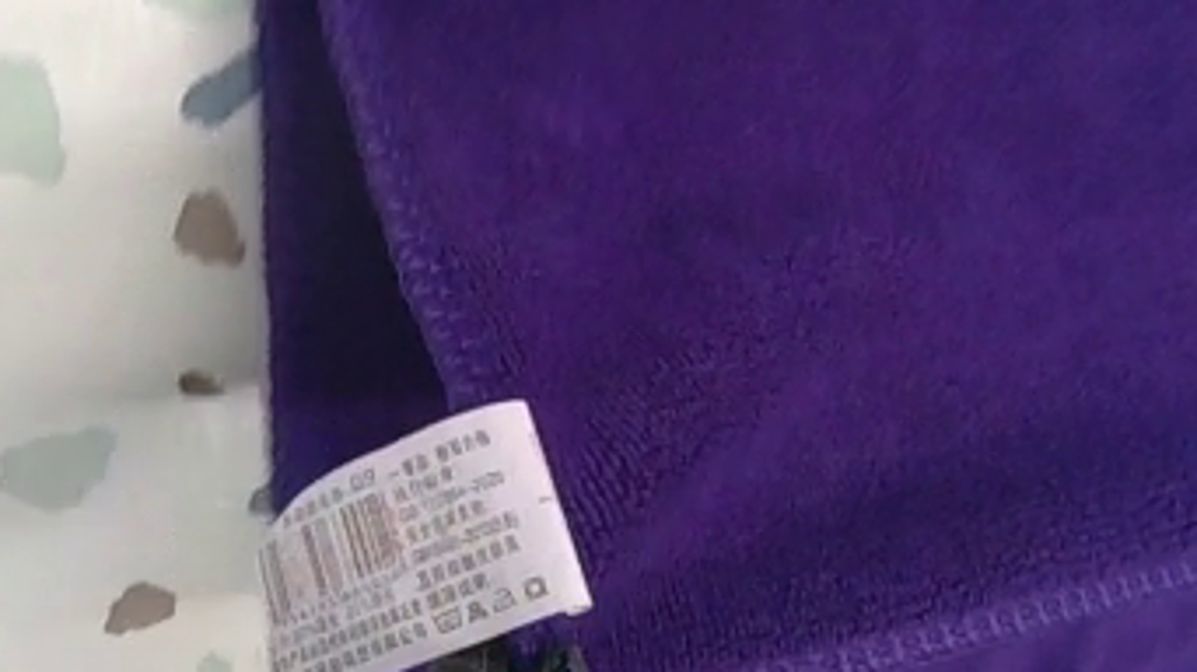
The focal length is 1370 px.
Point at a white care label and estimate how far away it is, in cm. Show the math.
Location: (432, 547)
Endpoints: (270, 604), (557, 500)
Span in pixels = sqrt((557 - 270)^2 + (604 - 500)^2) = 305 px
Real span ≈ 3.1 cm
Depth = focal length * real span / span in pixels = 1370 * 3.1 / 305 = 13.9 cm
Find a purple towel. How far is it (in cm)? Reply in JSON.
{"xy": [1013, 82], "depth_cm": 22.8}
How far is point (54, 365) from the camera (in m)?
0.178
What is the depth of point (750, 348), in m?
0.206
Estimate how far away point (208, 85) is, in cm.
17.6
